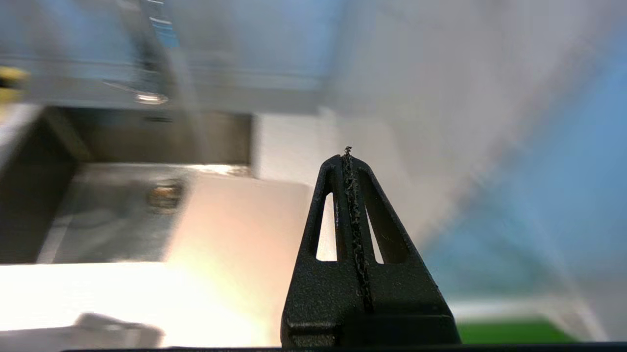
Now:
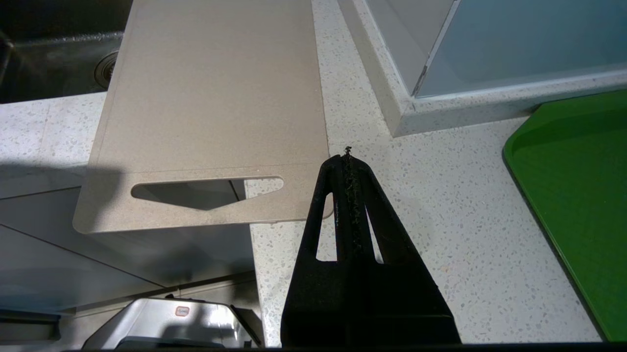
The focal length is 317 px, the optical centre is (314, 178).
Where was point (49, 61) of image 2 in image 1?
[113, 181]
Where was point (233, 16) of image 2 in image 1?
[257, 208]
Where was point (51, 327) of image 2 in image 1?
out of view
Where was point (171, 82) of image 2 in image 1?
[208, 259]
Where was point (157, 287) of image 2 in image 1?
out of view
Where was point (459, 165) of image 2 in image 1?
out of view
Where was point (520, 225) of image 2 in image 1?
out of view
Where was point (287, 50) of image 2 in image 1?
[289, 243]
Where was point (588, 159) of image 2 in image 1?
out of view
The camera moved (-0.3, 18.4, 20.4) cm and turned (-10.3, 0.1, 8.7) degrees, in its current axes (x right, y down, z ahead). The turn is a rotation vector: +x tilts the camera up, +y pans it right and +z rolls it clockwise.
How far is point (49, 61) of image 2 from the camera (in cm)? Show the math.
Same point in image 1: (113, 181)
Lens distortion: small
Without the rotation = (113, 181) rotated by (10.3, -0.1, -8.7) degrees = (109, 155)
Parallax in y = 155 - 61 = 94 px
Pixels from centre = 155 - 178 = -23 px
Depth = (focal length * move down - pixels from centre * move ahead) / parallax = (317 * 18.4 - (-23) * 20.4) / 94 = (5832.8 - (-469.2)) / 94 = 6302 / 94 = 67.0 cm
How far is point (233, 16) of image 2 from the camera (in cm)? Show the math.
Same point in image 1: (257, 208)
Lens distortion: small
Without the rotation = (257, 208) rotated by (10.3, -0.1, -8.7) degrees = (257, 159)
Parallax in y = 159 - 16 = 143 px
Pixels from centre = 159 - 178 = -19 px
Depth = (focal length * move down - pixels from centre * move ahead) / parallax = (317 * 18.4 - (-19) * 20.4) / 143 = (5832.8 - (-387.6)) / 143 = 6220.4 / 143 = 43.5 cm
